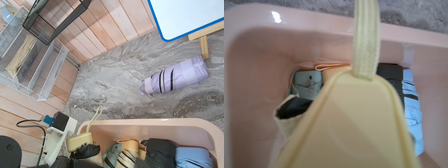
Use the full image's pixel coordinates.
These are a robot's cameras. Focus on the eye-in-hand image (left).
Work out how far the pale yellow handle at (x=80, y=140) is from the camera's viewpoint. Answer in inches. 9.5 inches.
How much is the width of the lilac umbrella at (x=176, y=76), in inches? 2.6 inches.
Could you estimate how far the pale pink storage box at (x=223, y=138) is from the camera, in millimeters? 158 millimeters.
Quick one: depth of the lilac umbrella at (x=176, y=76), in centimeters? 35.1 centimeters.
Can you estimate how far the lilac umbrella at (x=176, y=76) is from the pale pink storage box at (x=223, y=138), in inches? 8.7 inches.
